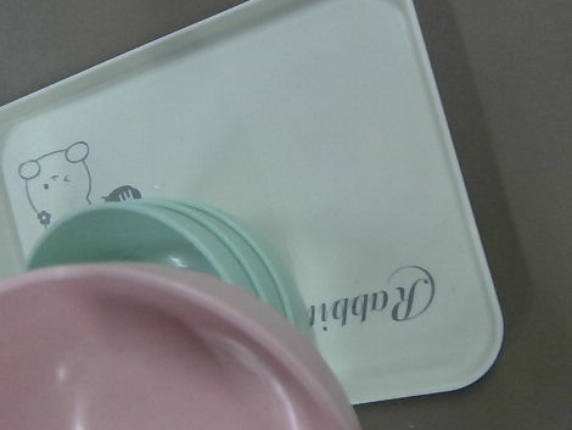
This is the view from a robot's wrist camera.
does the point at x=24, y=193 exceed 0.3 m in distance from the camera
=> Yep
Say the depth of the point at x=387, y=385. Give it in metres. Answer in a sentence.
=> Measured from the camera, the point at x=387, y=385 is 0.297 m away.
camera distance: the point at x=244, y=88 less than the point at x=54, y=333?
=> Nope
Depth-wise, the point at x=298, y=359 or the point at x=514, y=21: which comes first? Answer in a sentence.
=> Out of the point at x=298, y=359 and the point at x=514, y=21, closest to the camera is the point at x=298, y=359.
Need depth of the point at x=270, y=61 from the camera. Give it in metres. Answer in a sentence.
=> Seen from the camera, the point at x=270, y=61 lies at a depth of 0.307 m.
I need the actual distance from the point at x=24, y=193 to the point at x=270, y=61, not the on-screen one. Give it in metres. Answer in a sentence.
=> From the point at x=24, y=193 to the point at x=270, y=61 it is 0.193 m.
